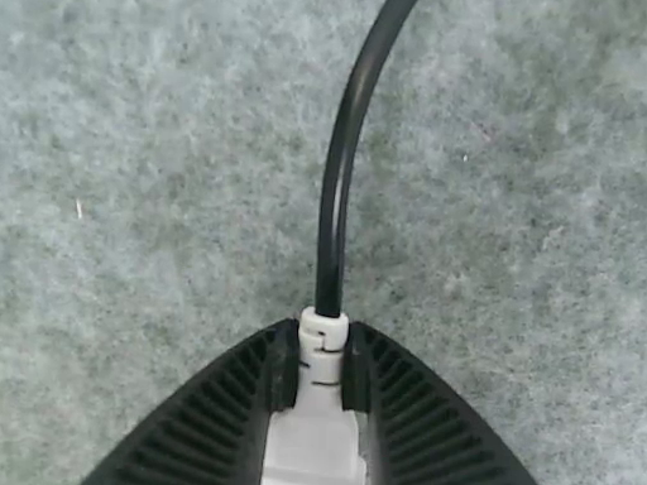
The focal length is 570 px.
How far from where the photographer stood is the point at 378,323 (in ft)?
0.44

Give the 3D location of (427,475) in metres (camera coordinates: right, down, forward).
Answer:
(0.016, 0.035, 0.085)

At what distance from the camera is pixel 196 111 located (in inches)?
4.84

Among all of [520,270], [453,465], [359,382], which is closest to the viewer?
[453,465]

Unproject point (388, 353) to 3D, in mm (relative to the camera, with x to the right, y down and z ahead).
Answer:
(13, 22, 114)

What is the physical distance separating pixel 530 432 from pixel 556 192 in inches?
2.43

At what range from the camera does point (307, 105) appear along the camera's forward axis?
0.407 feet

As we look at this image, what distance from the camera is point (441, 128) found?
0.13 metres

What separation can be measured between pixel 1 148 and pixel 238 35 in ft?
0.18

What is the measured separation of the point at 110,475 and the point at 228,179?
0.211ft

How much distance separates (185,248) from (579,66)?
0.319 ft

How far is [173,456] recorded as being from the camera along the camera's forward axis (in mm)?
89

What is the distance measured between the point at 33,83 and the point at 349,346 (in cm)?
8.4

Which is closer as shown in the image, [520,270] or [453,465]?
[453,465]

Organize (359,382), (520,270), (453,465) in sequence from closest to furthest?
(453,465)
(359,382)
(520,270)

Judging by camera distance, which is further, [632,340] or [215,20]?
[632,340]

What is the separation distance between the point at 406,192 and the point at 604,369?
7.0cm

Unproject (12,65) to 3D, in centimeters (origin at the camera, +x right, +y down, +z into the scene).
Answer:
(-6.2, -3.6, 11.9)

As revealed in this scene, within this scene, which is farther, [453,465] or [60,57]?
[60,57]

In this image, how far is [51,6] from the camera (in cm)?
11.8

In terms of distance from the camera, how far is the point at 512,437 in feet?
0.47

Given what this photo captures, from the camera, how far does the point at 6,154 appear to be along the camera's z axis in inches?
4.82

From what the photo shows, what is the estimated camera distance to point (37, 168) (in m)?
0.12
